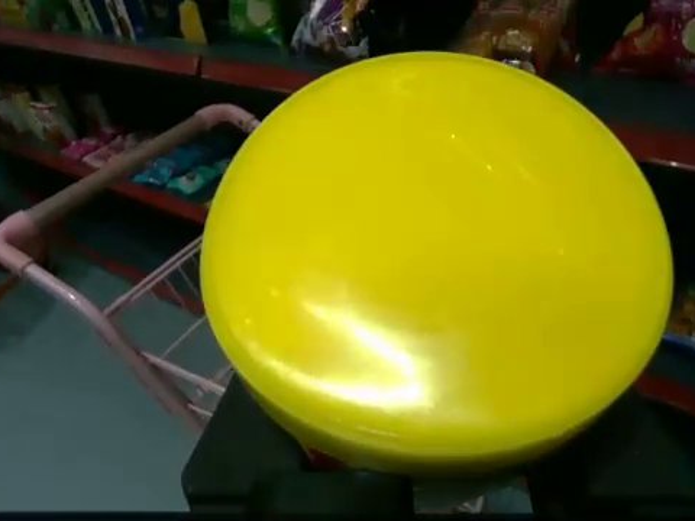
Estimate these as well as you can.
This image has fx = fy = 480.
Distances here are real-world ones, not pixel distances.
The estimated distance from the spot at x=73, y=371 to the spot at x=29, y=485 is 1.2 ft.
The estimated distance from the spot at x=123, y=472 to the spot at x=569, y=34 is 4.9 ft.
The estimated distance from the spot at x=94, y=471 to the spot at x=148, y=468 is 0.5 ft.
